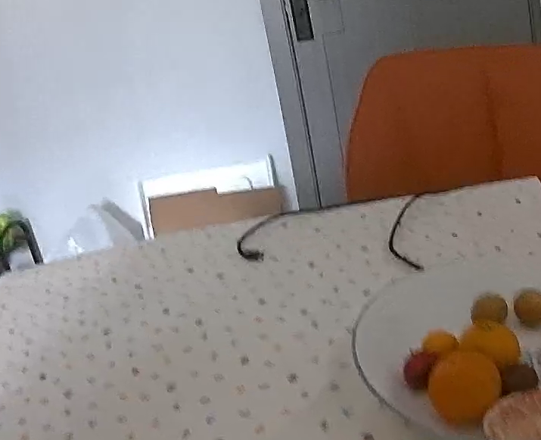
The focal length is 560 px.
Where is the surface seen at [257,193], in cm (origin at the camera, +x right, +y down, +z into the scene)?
(-4.2, -8.7, 185.1)

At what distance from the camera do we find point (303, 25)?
1.712 meters

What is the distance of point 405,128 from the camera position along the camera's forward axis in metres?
0.802

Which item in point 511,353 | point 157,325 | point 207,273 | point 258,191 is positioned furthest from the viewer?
point 258,191

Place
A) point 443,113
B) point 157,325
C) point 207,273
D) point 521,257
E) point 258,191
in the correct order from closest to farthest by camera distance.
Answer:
point 521,257
point 157,325
point 207,273
point 443,113
point 258,191

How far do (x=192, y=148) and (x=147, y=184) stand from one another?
0.654 ft

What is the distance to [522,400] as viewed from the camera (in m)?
0.267

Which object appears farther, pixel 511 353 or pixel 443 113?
pixel 443 113

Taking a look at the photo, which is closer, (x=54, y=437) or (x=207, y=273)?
(x=54, y=437)

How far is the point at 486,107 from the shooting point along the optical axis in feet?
2.692

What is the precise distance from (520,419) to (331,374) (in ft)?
0.455

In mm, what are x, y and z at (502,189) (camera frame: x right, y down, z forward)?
(270, -43, 627)

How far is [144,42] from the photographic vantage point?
178.1cm

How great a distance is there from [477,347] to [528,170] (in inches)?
23.06

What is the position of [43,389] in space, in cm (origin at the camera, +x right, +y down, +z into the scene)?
(-18.5, 13.1, 41.9)

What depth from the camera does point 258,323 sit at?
1.466ft

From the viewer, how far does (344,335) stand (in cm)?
40.5

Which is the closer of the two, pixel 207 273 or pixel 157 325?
pixel 157 325

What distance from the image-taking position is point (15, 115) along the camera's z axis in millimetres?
1882

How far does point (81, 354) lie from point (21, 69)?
1676 millimetres

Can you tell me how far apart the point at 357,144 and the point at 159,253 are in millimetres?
323

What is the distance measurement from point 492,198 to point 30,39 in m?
1.711

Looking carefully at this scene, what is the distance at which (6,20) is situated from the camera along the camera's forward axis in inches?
69.48
